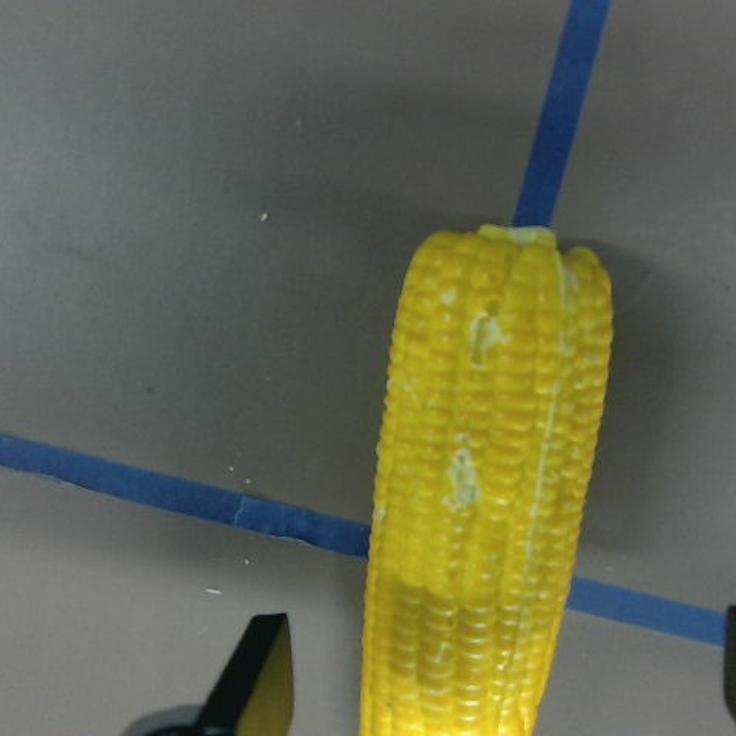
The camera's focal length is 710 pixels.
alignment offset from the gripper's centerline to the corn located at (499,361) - Left 0 cm, up 6 cm
